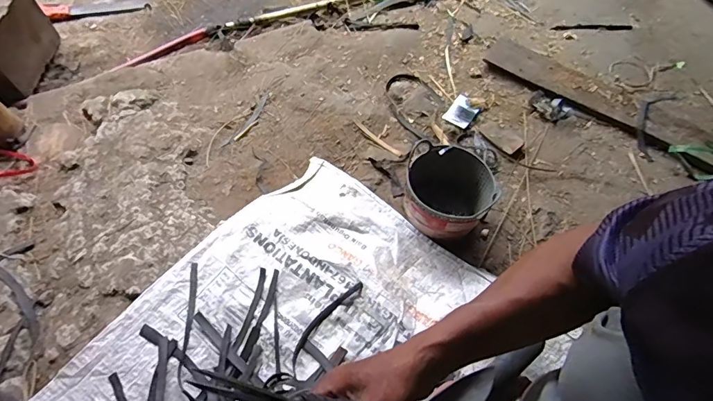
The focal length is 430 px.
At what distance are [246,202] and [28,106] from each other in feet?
1.834

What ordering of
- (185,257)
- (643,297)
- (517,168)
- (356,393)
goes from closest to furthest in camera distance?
(643,297)
(356,393)
(185,257)
(517,168)

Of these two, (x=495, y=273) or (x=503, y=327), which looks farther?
(x=495, y=273)

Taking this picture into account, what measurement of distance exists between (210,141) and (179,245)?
245mm

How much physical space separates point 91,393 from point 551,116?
957 mm

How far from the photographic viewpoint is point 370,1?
1.161 metres

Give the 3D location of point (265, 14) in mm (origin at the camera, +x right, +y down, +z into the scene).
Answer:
(-238, -484, 1116)

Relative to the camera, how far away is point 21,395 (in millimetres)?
609

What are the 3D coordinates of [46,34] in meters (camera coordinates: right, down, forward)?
(-0.748, -0.400, 1.031)

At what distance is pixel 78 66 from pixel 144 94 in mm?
299

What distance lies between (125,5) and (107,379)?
1018 mm

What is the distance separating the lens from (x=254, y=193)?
2.636ft

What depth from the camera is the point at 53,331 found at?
652 millimetres

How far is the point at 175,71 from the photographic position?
96.2 cm

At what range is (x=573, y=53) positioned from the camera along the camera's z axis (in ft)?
3.326

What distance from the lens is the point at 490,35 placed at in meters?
1.045

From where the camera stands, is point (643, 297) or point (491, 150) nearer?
point (643, 297)

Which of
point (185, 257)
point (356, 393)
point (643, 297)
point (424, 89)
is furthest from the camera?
point (424, 89)

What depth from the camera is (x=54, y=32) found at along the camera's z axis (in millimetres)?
1054

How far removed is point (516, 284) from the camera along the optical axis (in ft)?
1.358

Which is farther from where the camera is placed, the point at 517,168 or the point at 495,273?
the point at 517,168

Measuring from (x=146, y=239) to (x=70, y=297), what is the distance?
139mm

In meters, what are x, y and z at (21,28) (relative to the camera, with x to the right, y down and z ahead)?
(-0.749, -0.385, 0.955)
